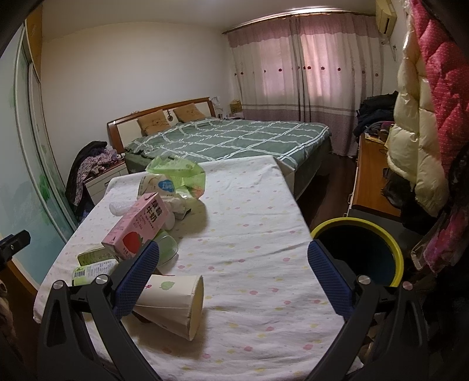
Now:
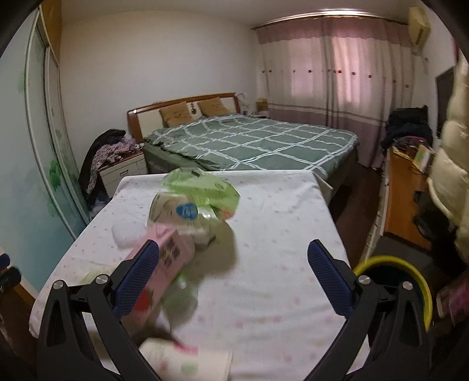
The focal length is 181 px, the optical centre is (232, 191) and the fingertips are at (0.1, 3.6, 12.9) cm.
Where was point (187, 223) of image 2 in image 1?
[167, 194]
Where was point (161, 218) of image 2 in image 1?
[147, 191]
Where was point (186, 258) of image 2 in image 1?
[167, 217]
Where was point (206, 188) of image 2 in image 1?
[180, 169]
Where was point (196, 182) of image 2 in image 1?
[172, 165]
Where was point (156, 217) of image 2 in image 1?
[143, 191]
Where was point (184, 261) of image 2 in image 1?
[165, 220]
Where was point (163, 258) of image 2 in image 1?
[149, 214]
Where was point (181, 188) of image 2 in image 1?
[161, 171]
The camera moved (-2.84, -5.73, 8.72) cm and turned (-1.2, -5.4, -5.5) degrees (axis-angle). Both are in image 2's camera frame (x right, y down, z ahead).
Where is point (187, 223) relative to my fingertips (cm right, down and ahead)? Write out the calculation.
Match in image 1: (167, 194)
Lens distortion: small
Without the rotation = (167, 194) rotated by (1.2, 5.4, 5.5) degrees = (186, 185)
Parallax in y = 185 − 223 = -38 px
Pixels from centre = 185 − 191 = -6 px
Depth = (focal length × move down − pixels from centre × move ahead) / parallax = (181 × (-5.73) − (-6) × 8.72) / (-38) = (-1037.13 − (-52.32)) / (-38) = -984.81 / (-38) = 25.9 cm
Right of the camera ≈ -6.7 cm
Down from the camera ≈ 4.7 cm
Offset = (right, down, depth) − fingertips = (-6.7, 4.7, 25.9) − (0.1, 3.6, 12.9) = (-6.8, 1.1, 13.0) cm
If I closed now, would that point be between the fingertips? no
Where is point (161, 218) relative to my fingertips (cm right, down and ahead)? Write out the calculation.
Match in image 1: (147, 191)
Lens distortion: too large to triangulate
Estimated depth ≈ 23.6 cm
Right of the camera ≈ -9.9 cm
Down from the camera ≈ 3.8 cm
Offset = (right, down, depth) − fingertips = (-9.9, 3.8, 23.6) − (0.1, 3.6, 12.9) = (-10.0, 0.2, 10.7) cm
If I closed now, would that point be between the fingertips? no
